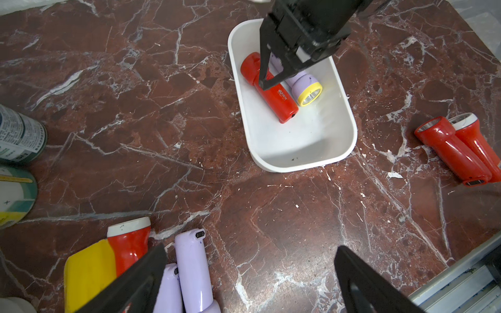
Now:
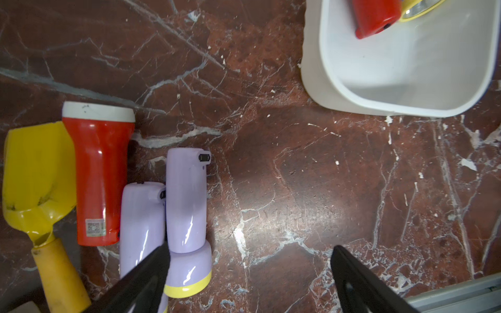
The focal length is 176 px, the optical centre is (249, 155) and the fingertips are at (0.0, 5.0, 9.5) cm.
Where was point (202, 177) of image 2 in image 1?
[201, 250]
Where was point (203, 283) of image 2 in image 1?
out of view
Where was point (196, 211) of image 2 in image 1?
[201, 279]
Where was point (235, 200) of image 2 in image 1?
[230, 260]
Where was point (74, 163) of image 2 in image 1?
[112, 267]
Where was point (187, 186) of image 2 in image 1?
[192, 260]
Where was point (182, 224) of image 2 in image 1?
[194, 293]
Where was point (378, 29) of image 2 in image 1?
[289, 117]
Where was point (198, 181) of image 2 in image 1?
[199, 254]
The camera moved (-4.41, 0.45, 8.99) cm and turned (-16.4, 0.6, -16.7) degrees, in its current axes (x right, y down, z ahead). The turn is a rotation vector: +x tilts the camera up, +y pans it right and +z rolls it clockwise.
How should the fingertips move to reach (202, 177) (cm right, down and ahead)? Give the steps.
Same point in image 1: (201, 250)
Lens distortion: small, but non-square pixels can throw off triangulation
Estimated depth ~ 16.5 cm
Right of the camera = (x - centre x) * depth / focal length = (202 - 249) * 16.5 / 176 = -4.4 cm
Down from the camera = (y - centre y) * depth / focal length = (177 - 155) * 16.5 / 176 = 2.1 cm
Offset = (right, down, depth) - fingertips = (-4.4, 2.1, 16.5) - (0.0, 5.0, 9.5) = (-4.4, -2.9, 7.0) cm
Between the fingers? no
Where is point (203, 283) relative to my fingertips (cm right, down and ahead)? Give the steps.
Same point in image 1: out of view, so can't triangulate
Estimated depth ~ 15.9 cm
Right of the camera ~ -4.2 cm
Down from the camera ~ 10.9 cm
Offset = (right, down, depth) - fingertips = (-4.2, 10.9, 15.9) - (0.0, 5.0, 9.5) = (-4.2, 5.9, 6.4) cm
Between the fingers? no
